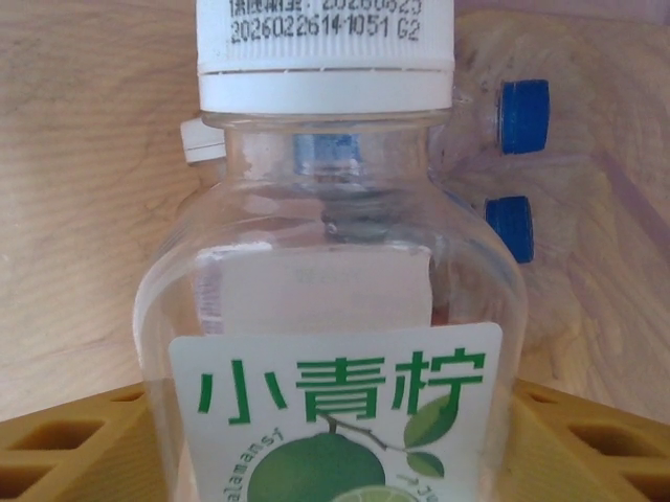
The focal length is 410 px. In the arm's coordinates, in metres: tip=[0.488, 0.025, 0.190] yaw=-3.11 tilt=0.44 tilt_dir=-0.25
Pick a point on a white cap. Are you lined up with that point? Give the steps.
White cap: at (273, 56)
Going straight down, the gripper lands at: (335, 396)
Gap right in the image ≈ -0.007 m
Gap up in the image ≈ 0.070 m
Image right, in the arm's axes = (cos(yaw), sin(yaw)) = (cos(-3.11), sin(-3.11)) = (-1.000, -0.032)
Image up, in the arm's axes = (-sin(yaw), cos(yaw)) = (0.032, -1.000)
Move = gap right × image right + gap up × image up = -0.007 × (-1.000, -0.032) + 0.070 × (0.032, -1.000) = (0.009, -0.070) m
New position = tip + move = (0.488, 0.025) + (0.009, -0.070) = (0.497, -0.045) m
Length of the move = √(0.009² + (-0.070)²) = 0.071 m
Lined up (within 0.02 m)? 0.071 ≥ 0.02, so no
